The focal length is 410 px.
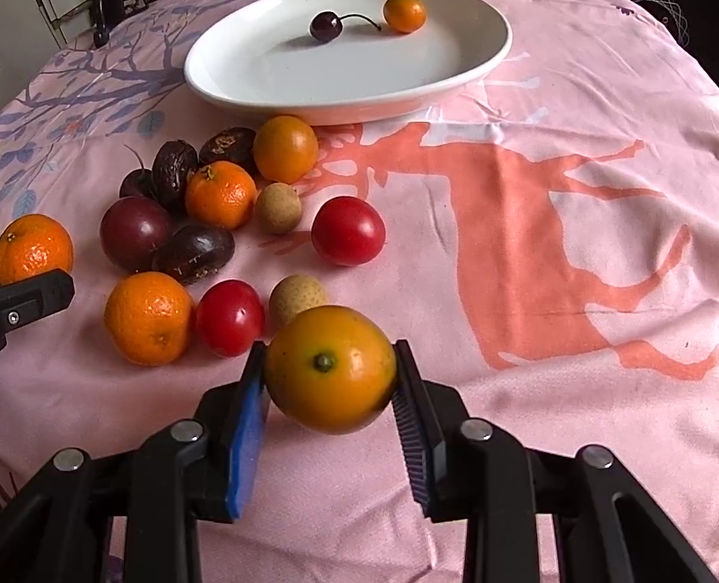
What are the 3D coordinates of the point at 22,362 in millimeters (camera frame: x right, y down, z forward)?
(-185, 46, 171)

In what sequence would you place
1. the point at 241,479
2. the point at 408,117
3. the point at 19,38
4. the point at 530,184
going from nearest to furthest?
the point at 241,479 < the point at 530,184 < the point at 408,117 < the point at 19,38

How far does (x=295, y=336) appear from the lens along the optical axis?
0.335 feet

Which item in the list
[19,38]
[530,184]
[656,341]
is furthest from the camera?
[19,38]

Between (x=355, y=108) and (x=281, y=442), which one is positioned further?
(x=355, y=108)

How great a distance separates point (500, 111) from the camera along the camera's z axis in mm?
239

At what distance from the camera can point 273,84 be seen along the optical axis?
27.6cm

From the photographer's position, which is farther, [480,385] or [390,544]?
[480,385]

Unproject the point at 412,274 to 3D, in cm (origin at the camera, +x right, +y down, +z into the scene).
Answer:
(2.4, -0.7, 18.4)

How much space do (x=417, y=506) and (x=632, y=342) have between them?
4.00 inches

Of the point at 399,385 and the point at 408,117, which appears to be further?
the point at 408,117

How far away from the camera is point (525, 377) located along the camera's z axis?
13.8 cm

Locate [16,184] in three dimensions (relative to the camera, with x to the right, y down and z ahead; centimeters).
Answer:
(-31.4, -9.0, 27.1)

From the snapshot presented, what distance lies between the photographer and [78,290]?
0.20 meters

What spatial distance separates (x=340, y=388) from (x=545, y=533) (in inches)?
3.39

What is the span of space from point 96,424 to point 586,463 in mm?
184

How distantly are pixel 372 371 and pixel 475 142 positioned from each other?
0.581ft

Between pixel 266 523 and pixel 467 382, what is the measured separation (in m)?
0.09

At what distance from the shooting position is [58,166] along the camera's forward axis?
0.27 m

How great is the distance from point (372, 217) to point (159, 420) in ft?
0.42

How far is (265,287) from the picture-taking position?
0.19m

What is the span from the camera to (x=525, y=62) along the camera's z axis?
270 millimetres

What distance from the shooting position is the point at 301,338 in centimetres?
10.1
